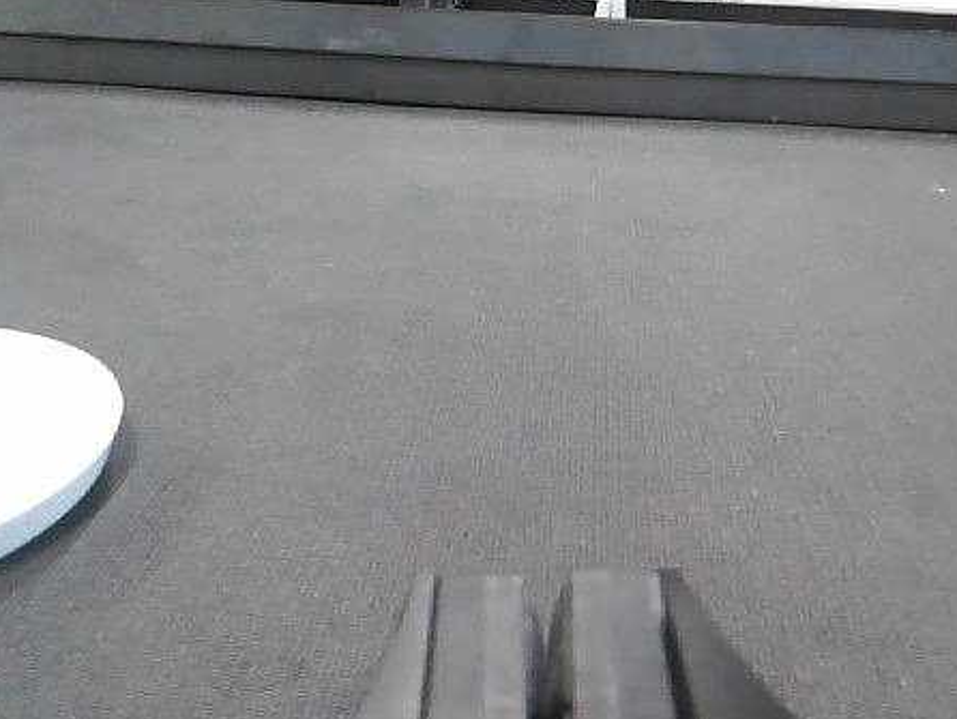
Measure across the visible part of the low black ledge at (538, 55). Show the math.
Real span ≈ 8.3 cm
Opposite edges: (536, 111), (541, 15)
Apparent span = √((541 - 536)² + (111 - 15)²) = 96 px
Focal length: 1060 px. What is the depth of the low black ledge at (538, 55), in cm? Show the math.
Distance from the camera = focal length · real span / apparent span = 1060 · 8.3 / 96 = 91.6 cm
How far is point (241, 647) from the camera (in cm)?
31.3
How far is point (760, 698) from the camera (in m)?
0.095
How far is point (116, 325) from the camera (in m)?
0.512
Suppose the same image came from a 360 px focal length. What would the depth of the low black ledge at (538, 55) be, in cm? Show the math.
Distance from the camera = focal length · real span / apparent span = 360 · 8.3 / 96 = 31.1 cm
